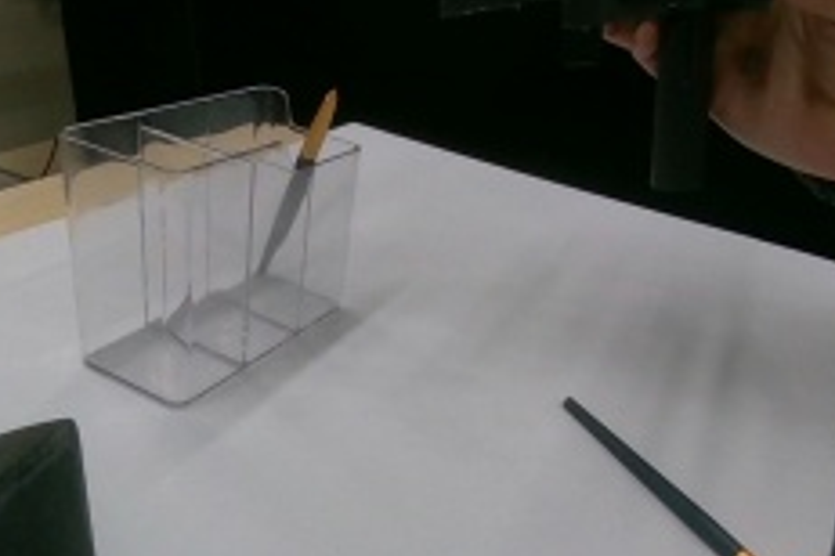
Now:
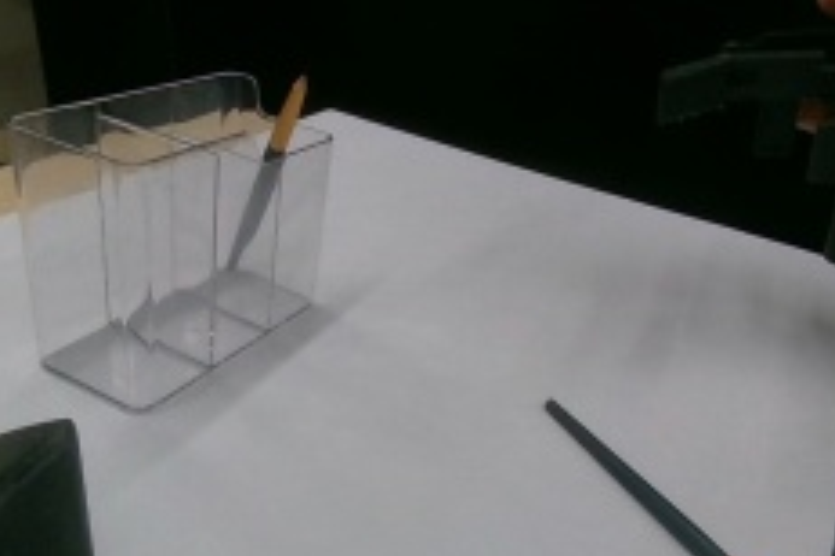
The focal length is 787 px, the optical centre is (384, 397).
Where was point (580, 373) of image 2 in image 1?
[597, 373]
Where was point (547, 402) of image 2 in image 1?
[566, 400]
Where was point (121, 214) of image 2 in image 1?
[163, 220]
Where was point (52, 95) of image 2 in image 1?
[80, 111]
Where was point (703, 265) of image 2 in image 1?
[717, 271]
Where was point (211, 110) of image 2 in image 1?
[244, 122]
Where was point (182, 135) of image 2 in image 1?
[219, 145]
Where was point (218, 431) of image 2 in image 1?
[251, 425]
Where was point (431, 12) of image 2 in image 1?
[450, 27]
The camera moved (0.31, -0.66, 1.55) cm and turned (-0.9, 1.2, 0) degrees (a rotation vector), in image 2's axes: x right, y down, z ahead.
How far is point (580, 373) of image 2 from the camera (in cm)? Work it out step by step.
Same point in image 1: (597, 373)
Lens distortion: small
With the camera's turn undone = (597, 373) rotated by (0.9, -1.2, 0) degrees = (580, 361)
Parallax in y = 361 - 373 = -12 px
Pixels from centre = 361 - 397 = -36 px
Depth = (focal length * move down - pixels from centre * move ahead) / parallax = (787 * (-0.66) - (-36) * 1.55) / (-12) = (-519.42 - (-55.8)) / (-12) = -463.62 / (-12) = 38.6 cm
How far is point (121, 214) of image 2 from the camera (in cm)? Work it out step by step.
Same point in image 1: (163, 220)
Lens distortion: small
With the camera's turn undone = (163, 220) rotated by (0.9, -1.2, 0) degrees = (144, 206)
Parallax in x = 144 - 121 = 23 px
Pixels from centre = 144 - 384 = -240 px
Depth = (focal length * move right - pixels from centre * move ahead) / parallax = (787 * 0.31 - (-240) * 1.55) / 23 = (243.97 - (-372)) / 23 = 615.97 / 23 = 26.8 cm
